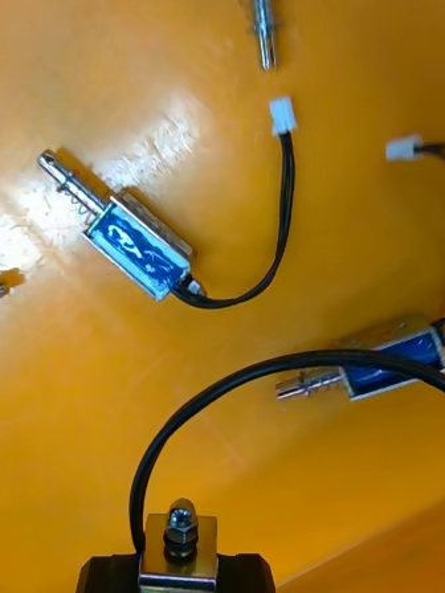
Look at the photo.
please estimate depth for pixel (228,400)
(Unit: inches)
~7.1 inches
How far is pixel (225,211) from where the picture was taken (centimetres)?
~15.8 centimetres
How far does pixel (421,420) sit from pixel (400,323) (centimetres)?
~4.1 centimetres
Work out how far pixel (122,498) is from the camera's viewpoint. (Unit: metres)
~0.193 metres
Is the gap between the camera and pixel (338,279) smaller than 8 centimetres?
no
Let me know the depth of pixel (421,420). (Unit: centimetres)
~18.2 centimetres
